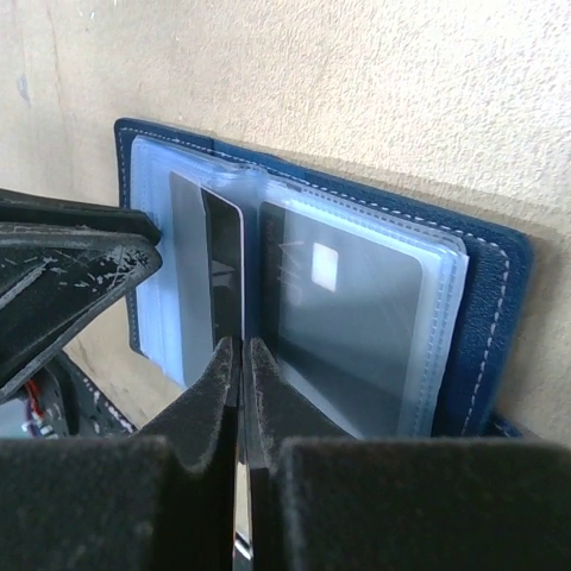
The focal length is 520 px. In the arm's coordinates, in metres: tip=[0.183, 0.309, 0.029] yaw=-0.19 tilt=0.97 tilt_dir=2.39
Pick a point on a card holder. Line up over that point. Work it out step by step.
Card holder: pixel (246, 175)
Spot straight below the gripper: (293, 325)
Error right in the image ~ -0.013 m
Error up in the image ~ 0.045 m
Image right, in the arm's axes = (cos(yaw), sin(yaw)) = (cos(-0.19), sin(-0.19)) = (0.982, -0.189)
Image up, in the arm's axes = (-sin(yaw), cos(yaw)) = (0.189, 0.982)
Move = error right * image right + error up * image up = -0.013 * (0.982, -0.189) + 0.045 * (0.189, 0.982) = (-0.004, 0.047) m
Target = tip + move = (0.183, 0.309) + (-0.004, 0.047) = (0.179, 0.356) m
Distance to move = sqrt((-0.004)**2 + 0.047**2) = 0.047 m
Lined up before the move (within 0.02 m)? 0.047 >= 0.02, so no
